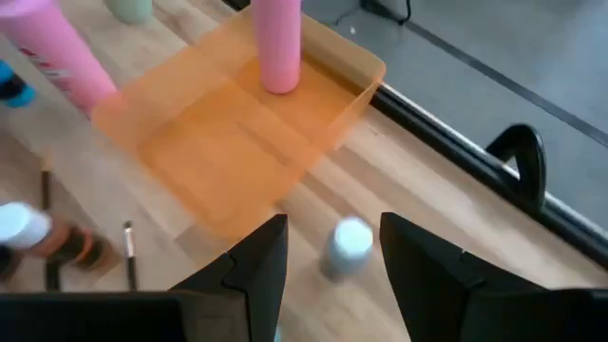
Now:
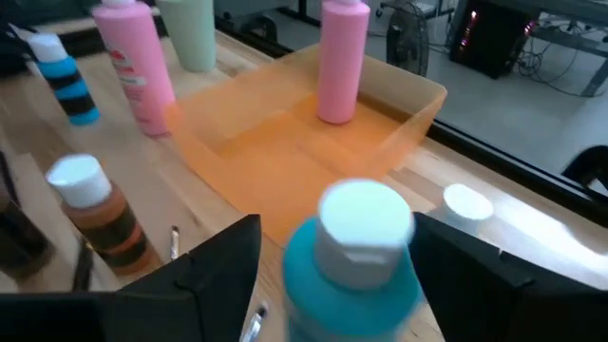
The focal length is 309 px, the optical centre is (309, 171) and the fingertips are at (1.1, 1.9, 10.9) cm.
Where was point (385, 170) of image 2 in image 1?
[324, 150]
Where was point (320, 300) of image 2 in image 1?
out of view
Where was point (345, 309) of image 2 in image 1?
out of view
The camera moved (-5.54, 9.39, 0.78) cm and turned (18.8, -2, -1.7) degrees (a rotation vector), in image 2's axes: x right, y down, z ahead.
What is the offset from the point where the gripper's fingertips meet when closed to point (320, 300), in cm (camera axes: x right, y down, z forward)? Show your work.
Match in image 1: out of view, so can't triangulate
Depth ≈ 9.4 cm
Right of the camera = (x − centre x) × depth ÷ focal length = (320 − 309) × 9.4 ÷ 309 = 0.3 cm
Down from the camera = (y − centre y) × depth ÷ focal length = (300 − 171) × 9.4 ÷ 309 = 3.9 cm
From the fingertips = (right, down, depth) − fingertips = (0.3, 3.9, 9.4) − (1.1, 1.9, 10.9) = (-0.8, 2.0, -1.5) cm
Between the fingers? maybe
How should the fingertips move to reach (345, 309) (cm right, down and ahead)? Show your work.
Match in image 1: out of view, so can't triangulate
Depth ≈ 9.2 cm
Right of the camera = (x − centre x) × depth ÷ focal length = (345 − 309) × 9.2 ÷ 309 = 1.1 cm
Down from the camera = (y − centre y) × depth ÷ focal length = (309 − 171) × 9.2 ÷ 309 = 4.1 cm
From the fingertips = (right, down, depth) − fingertips = (1.1, 4.1, 9.2) − (1.1, 1.9, 10.9) = (0.0, 2.2, -1.7) cm
Between the fingers? maybe
